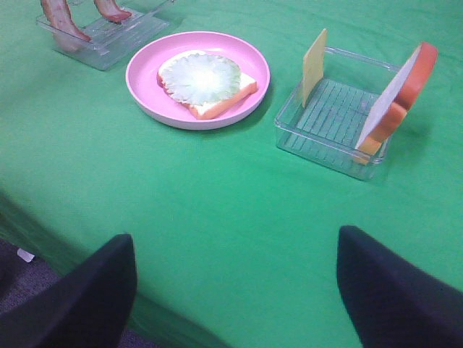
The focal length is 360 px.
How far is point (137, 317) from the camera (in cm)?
40.0
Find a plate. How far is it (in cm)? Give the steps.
Location: (148, 94)
Edges: (126, 80), (269, 80)
Span in pixels = 269 − 126 = 143 px
Actual span ≈ 20.1 cm
Distance = focal length × actual span ÷ span in pixels = 360 × 20.1 ÷ 143 = 50.6 cm
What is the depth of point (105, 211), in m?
0.40
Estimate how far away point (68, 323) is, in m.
0.07
